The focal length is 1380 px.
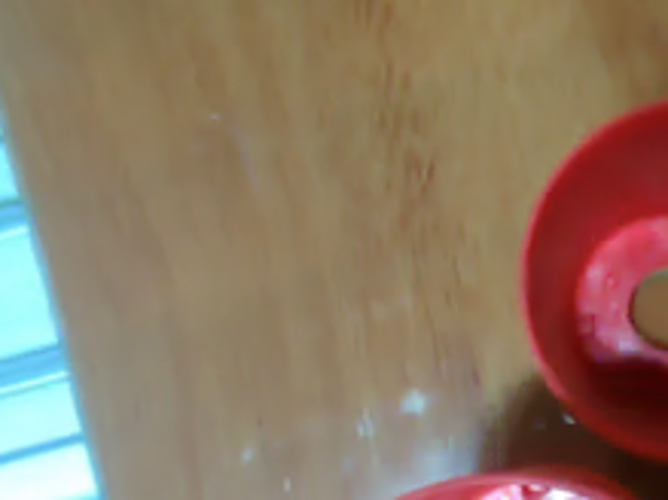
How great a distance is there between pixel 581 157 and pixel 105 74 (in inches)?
6.97

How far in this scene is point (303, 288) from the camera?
1.319 ft

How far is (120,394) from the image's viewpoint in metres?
0.41

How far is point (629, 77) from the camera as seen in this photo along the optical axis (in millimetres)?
392

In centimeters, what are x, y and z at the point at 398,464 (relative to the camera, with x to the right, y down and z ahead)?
(1.8, 6.1, 39.2)

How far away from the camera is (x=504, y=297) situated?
392mm

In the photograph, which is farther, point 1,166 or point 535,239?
point 1,166

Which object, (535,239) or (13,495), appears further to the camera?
(13,495)

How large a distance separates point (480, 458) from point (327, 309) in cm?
6.2

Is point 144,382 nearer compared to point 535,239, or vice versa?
point 535,239

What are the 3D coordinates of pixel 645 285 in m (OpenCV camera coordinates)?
(0.086, 0.009, 0.377)

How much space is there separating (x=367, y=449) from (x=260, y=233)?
70mm

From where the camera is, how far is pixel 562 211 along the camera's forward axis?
12.31 inches

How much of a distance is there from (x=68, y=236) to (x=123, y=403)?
51mm

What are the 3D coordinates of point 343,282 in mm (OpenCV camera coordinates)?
(3, 9, 400)

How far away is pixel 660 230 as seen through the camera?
14.65 inches

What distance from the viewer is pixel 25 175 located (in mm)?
420

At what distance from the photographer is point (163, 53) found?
41.6 cm

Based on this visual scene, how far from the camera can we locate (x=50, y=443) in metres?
0.41

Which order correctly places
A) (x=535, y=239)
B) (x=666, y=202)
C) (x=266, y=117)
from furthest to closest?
(x=266, y=117)
(x=666, y=202)
(x=535, y=239)

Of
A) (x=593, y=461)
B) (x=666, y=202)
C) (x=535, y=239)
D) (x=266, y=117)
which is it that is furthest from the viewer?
(x=266, y=117)

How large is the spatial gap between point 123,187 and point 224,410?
0.07m

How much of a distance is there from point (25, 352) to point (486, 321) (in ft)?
0.44
